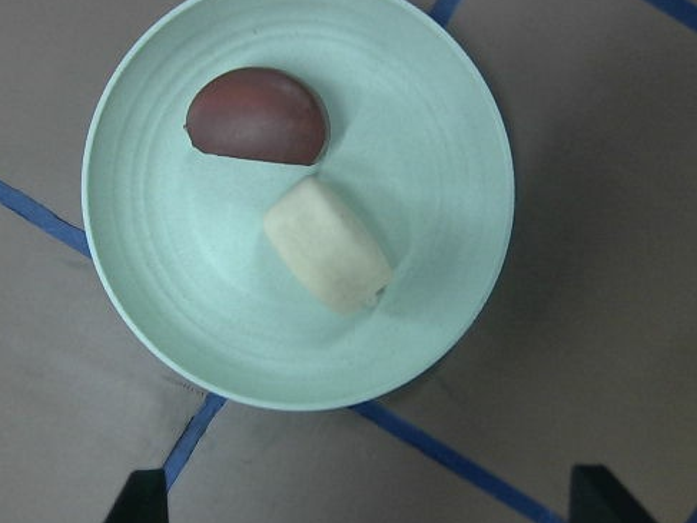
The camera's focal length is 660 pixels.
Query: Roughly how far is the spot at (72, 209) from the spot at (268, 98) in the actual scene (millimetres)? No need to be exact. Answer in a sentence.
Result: Measured point to point, the spot at (72, 209) and the spot at (268, 98) are 125mm apart.
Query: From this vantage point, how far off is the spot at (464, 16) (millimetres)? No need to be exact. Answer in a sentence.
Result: Relative to the camera, the spot at (464, 16) sits at a depth of 312mm.
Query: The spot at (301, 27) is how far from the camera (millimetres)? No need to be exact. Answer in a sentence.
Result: The spot at (301, 27) is at a depth of 309mm.
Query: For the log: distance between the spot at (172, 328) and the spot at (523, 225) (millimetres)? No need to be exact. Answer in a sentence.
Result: The spot at (172, 328) and the spot at (523, 225) sit about 179mm from each other.
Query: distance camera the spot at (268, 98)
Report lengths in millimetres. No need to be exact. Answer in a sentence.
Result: The range from the camera to the spot at (268, 98) is 280mm.
